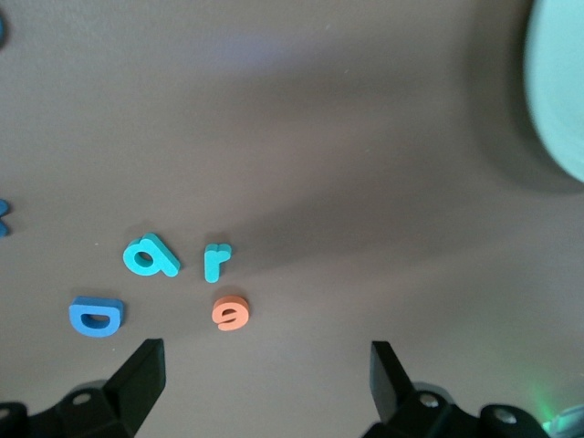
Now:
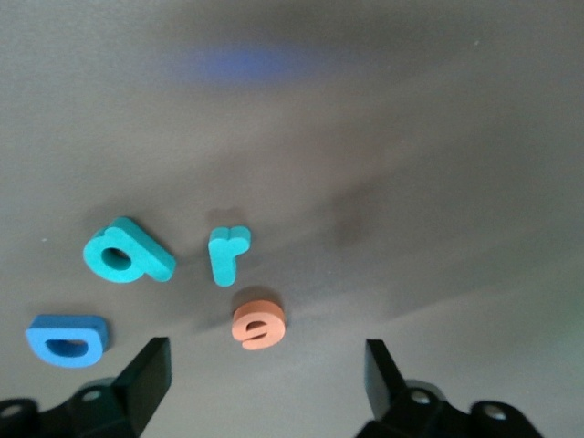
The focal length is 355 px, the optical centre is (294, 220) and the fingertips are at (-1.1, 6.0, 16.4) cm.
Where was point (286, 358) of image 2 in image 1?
[248, 339]
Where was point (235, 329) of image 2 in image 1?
[214, 314]
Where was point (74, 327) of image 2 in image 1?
[103, 305]
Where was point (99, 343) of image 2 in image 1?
[118, 319]
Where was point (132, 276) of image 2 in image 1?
[151, 272]
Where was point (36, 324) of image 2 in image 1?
[76, 302]
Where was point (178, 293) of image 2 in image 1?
[179, 285]
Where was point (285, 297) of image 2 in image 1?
[250, 293]
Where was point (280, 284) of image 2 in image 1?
[248, 284]
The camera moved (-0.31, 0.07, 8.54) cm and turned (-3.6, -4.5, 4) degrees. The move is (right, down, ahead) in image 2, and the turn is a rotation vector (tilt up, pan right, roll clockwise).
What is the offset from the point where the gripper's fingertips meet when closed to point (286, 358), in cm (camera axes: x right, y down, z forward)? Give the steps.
In image 1: (248, 339)
Lens distortion: small
Corrected for the turn = (248, 339) rotated by (3.6, 4.5, -4) degrees = (284, 316)
Parallax in y = 316 - 358 = -42 px
Pixels from centre = 316 - 220 = 96 px
Depth = (focal length · move down - pixels from centre · move ahead) / parallax = (355 · 0.07 - 96 · 8.54) / (-42) = (24.85 - 819.84) / (-42) = -794.99 / (-42) = 18.9 cm
Right of the camera = (x - centre x) · depth / focal length = (286 - 294) · 18.9 / 355 = -0.4 cm
Down from the camera = (y - centre y) · depth / focal length = (358 - 220) · 18.9 / 355 = 7.3 cm
From the fingertips = (right, down, depth) - fingertips = (-0.4, 7.3, 18.9) - (-1.1, 6.0, 16.4) = (0.7, 1.3, 2.5) cm
Between the fingers? no
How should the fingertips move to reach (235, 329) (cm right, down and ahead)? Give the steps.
In image 1: (214, 314)
Lens distortion: small
Corrected for the turn = (214, 314) rotated by (3.6, 4.5, -4) degrees = (250, 294)
Parallax in y = 294 - 329 = -35 px
Pixels from centre = 294 - 220 = 74 px
Depth = (focal length · move down - pixels from centre · move ahead) / parallax = (355 · 0.07 - 74 · 8.54) / (-35) = (24.85 - 631.96) / (-35) = -607.11 / (-35) = 17.3 cm
Right of the camera = (x - centre x) · depth / focal length = (235 - 294) · 17.3 / 355 = -2.9 cm
Down from the camera = (y - centre y) · depth / focal length = (329 - 220) · 17.3 / 355 = 5.3 cm
From the fingertips = (right, down, depth) - fingertips = (-2.9, 5.3, 17.3) - (-1.1, 6.0, 16.4) = (-1.8, -0.7, 0.9) cm
Between the fingers? maybe
